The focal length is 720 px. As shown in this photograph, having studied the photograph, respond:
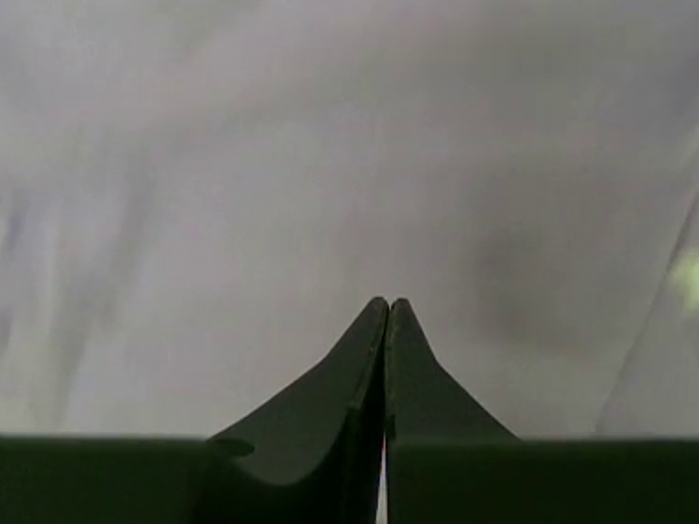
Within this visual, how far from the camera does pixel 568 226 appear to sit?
197 millimetres

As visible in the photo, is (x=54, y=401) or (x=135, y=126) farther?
(x=54, y=401)

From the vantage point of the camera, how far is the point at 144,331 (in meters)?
0.245

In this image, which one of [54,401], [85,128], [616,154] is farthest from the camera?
[54,401]

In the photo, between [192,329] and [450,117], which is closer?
[450,117]

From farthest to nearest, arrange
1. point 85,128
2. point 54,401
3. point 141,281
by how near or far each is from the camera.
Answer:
1. point 54,401
2. point 141,281
3. point 85,128

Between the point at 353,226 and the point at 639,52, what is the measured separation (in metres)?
0.090

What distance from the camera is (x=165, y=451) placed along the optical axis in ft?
0.114

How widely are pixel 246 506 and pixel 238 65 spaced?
163 millimetres

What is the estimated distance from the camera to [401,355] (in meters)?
0.111

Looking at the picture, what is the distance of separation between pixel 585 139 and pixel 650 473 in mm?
164

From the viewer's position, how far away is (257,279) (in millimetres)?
226

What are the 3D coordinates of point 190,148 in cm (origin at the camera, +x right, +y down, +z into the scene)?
(-4.4, -3.2, 20.6)

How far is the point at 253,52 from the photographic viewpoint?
18.8 cm

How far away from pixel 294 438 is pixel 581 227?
138 mm

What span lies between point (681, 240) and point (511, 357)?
6.3 cm

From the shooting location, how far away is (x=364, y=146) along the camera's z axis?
0.643 ft

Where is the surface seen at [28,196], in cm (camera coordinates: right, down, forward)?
(-9.6, -2.0, 22.5)

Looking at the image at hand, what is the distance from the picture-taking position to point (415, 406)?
0.091 meters

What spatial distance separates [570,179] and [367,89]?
59 millimetres

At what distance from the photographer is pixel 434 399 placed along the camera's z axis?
93 millimetres

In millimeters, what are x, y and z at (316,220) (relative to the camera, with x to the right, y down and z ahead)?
(-9, -12, 211)

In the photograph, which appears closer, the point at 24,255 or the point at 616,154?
the point at 616,154
